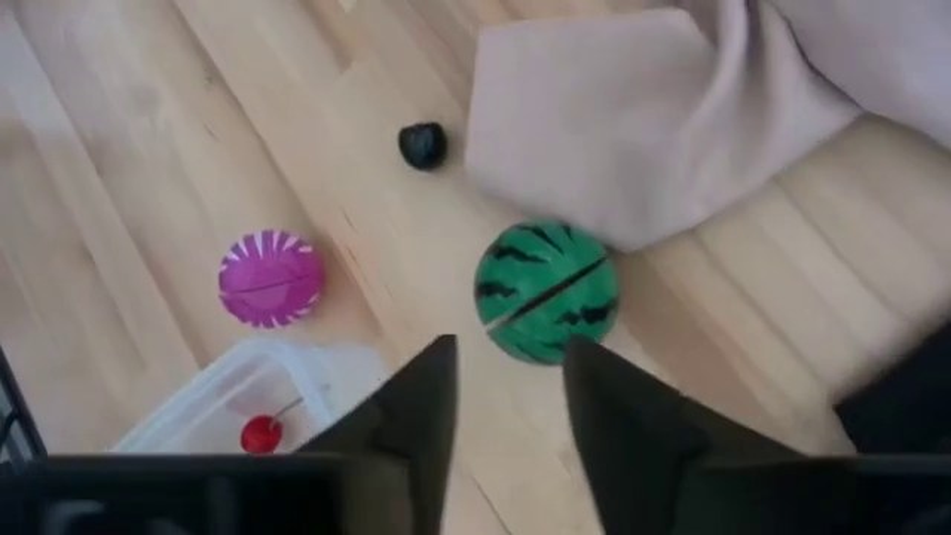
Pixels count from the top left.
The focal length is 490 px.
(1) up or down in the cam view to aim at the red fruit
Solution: down
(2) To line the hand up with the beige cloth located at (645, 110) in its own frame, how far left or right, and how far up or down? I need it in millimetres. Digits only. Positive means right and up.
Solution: [61, 48]
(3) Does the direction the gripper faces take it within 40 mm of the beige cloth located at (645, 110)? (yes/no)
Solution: No
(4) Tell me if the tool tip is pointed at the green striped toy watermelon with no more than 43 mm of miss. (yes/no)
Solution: Yes
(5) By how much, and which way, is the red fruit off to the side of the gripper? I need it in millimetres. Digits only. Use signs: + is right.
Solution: -137
